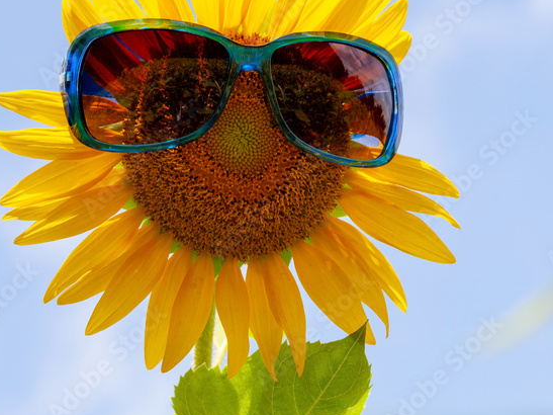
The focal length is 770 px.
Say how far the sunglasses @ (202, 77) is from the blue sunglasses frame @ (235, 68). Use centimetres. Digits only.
1.4
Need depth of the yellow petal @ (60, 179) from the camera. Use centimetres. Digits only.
32.4
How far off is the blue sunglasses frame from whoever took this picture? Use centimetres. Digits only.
33.0
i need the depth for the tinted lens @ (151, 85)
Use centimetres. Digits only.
32.6
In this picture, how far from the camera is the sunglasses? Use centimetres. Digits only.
32.8
